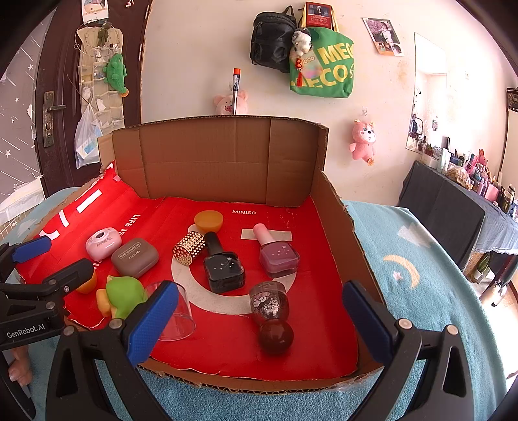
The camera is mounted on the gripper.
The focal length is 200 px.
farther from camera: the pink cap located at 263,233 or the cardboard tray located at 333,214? The pink cap.
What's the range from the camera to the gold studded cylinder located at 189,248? Approximately 19 cm.
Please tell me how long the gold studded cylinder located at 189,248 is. Approximately 4 cm.
